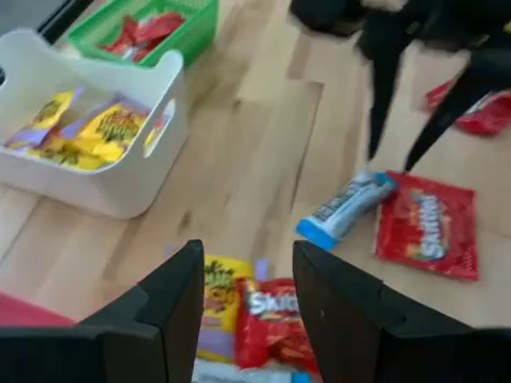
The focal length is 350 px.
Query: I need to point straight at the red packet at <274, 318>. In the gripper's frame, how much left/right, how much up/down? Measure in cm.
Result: 2.6 to the right, 9.8 down
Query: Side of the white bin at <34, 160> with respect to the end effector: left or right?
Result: left
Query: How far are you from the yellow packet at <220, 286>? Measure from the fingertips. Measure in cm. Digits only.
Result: 14.5
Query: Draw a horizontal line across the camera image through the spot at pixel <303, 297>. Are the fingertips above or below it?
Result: above
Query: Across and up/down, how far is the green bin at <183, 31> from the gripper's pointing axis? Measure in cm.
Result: 4.8 to the left, 9.4 up
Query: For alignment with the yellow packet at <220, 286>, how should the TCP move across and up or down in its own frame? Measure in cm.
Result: 0.9 to the left, 9.0 down
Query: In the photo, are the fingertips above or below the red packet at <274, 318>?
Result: above
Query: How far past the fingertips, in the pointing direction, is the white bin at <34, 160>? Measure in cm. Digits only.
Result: 13.8
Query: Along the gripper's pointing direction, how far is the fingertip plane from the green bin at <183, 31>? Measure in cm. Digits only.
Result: 30.5
